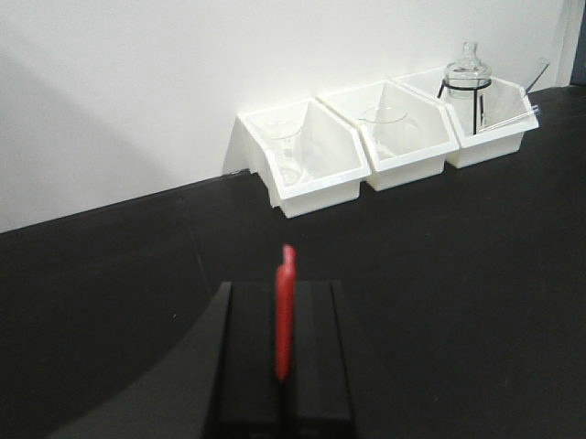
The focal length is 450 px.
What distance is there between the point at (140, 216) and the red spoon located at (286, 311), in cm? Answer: around 73.5 cm
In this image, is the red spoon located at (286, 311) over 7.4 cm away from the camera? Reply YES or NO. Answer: YES
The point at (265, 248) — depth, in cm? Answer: around 67.0 cm
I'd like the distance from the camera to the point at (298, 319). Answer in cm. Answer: around 9.6 cm
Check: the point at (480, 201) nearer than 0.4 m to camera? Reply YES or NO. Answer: NO
